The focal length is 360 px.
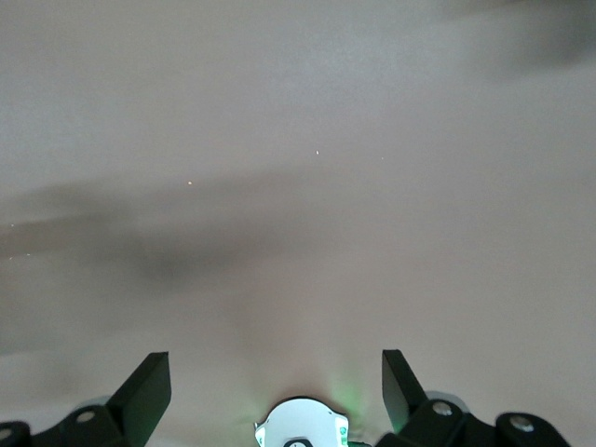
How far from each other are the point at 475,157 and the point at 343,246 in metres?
0.26

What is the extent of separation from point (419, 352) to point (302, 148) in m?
0.44

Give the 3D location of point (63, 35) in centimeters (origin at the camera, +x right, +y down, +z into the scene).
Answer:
(-34.3, -27.4, 51.8)

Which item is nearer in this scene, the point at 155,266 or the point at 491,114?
the point at 491,114

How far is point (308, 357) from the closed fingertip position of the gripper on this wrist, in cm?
55.7

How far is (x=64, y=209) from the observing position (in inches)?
23.46

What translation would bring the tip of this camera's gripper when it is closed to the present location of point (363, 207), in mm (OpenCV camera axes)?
(115, -89, 434)

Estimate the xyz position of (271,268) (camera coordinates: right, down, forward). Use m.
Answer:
(-0.050, 0.076, 0.630)

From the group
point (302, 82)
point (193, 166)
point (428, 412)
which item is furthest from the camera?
point (193, 166)

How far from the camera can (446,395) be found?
2.344ft

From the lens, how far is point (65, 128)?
21.91 inches

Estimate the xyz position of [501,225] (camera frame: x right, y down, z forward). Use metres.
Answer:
(0.341, 0.001, 0.608)

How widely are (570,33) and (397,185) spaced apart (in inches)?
12.79

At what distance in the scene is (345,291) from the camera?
644mm

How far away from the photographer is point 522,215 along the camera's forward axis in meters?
0.60

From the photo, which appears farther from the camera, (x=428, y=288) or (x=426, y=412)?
(x=428, y=288)

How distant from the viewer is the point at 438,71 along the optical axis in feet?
1.75

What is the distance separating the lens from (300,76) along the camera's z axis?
53.6 centimetres

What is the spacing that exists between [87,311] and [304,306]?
1.303ft

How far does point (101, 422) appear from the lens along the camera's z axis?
0.10 meters

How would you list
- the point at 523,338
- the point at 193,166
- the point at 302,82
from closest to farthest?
the point at 302,82 → the point at 193,166 → the point at 523,338

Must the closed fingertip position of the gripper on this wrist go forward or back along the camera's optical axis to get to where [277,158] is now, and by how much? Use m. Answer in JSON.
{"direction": "forward", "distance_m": 0.409}

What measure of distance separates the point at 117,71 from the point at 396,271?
1.799 ft

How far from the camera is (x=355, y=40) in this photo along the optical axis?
0.52 meters

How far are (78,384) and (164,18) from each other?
68.4 centimetres

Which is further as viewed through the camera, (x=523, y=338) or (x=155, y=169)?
(x=523, y=338)

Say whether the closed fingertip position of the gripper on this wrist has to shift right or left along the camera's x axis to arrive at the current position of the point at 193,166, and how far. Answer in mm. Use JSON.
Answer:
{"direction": "left", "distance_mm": 161}
